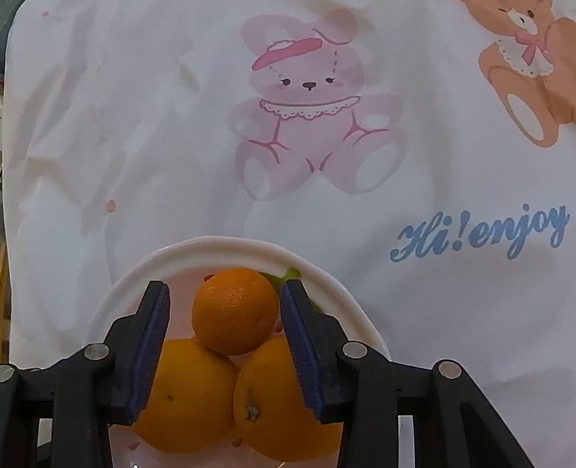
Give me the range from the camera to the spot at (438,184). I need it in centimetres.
It's 14.5cm away.
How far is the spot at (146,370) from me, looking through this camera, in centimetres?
7.6cm or so.
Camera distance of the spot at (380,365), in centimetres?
I'd estimate 7.3cm.
